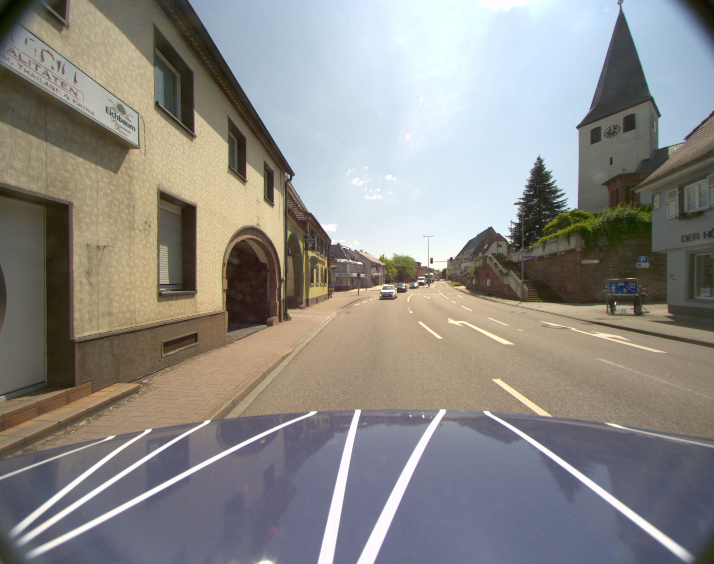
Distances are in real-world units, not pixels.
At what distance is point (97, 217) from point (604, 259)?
981 inches

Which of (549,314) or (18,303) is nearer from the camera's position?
(18,303)

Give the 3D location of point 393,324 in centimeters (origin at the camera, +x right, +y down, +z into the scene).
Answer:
(146, 163, 1032)

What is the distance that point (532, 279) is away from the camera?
85.3 feet

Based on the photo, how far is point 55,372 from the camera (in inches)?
106

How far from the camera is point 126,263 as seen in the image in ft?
11.6

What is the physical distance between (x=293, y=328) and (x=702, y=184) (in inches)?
641

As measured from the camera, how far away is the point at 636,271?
55.0 feet

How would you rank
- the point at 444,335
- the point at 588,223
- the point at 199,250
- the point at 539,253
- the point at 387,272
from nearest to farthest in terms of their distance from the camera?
the point at 199,250
the point at 444,335
the point at 588,223
the point at 539,253
the point at 387,272

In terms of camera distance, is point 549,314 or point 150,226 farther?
point 549,314

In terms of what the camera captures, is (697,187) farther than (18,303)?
Yes

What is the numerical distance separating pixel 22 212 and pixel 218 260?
3226mm

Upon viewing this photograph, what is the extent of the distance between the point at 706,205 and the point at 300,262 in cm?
1731

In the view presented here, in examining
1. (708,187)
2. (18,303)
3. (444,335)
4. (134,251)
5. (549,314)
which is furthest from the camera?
(549,314)

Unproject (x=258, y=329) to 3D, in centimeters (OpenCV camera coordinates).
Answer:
(-373, 165, 935)

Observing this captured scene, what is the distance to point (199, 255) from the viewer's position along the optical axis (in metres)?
5.09

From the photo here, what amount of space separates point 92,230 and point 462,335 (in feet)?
27.4

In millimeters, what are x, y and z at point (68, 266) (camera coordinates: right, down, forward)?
(-3277, -204, 2832)

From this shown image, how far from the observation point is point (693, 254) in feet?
31.9

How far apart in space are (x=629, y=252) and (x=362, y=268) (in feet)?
168

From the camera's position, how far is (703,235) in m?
9.27

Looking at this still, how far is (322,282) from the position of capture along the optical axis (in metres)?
21.4

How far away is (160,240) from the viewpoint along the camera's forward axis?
176 inches
